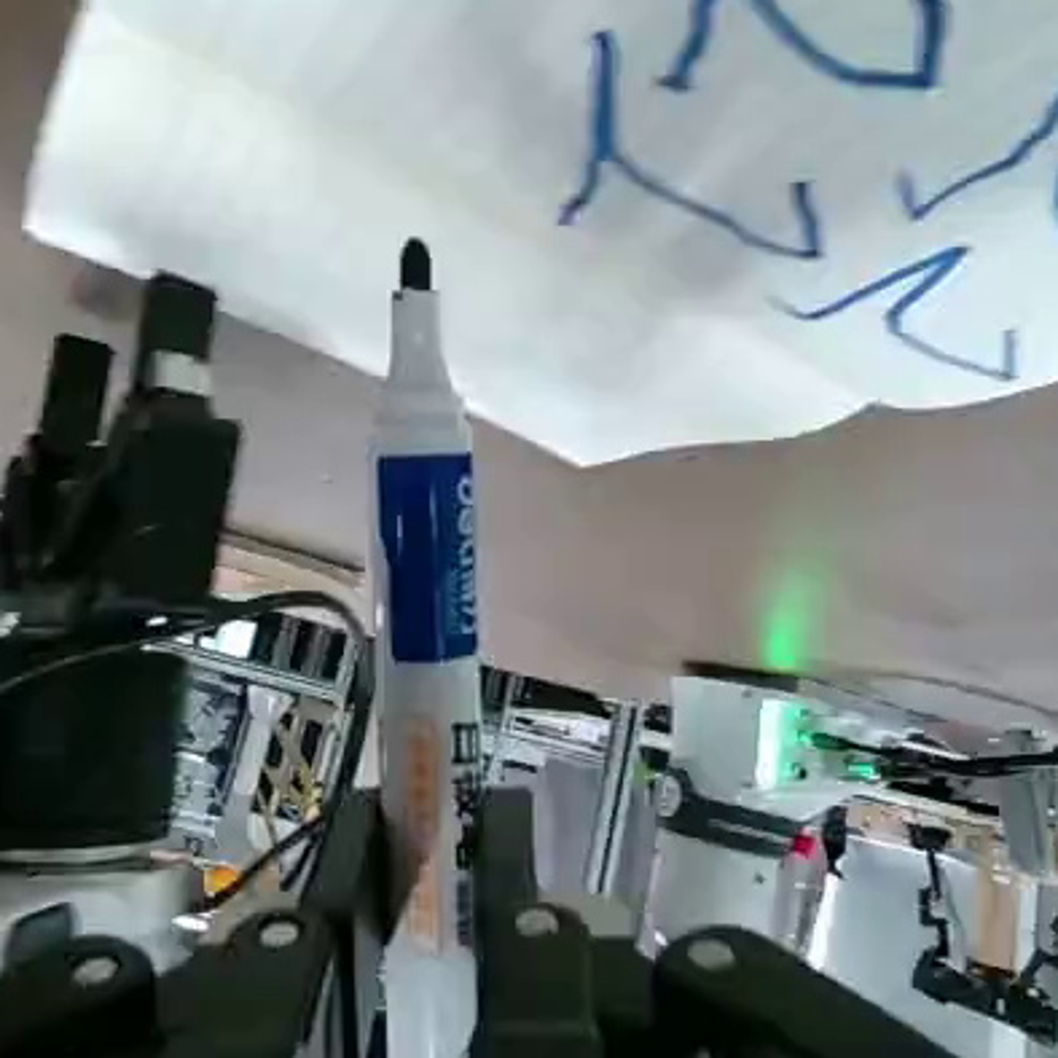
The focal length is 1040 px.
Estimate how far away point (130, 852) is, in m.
0.32
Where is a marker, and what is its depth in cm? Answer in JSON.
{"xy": [425, 490], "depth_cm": 13.3}
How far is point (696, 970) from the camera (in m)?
0.10
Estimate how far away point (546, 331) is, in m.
0.28
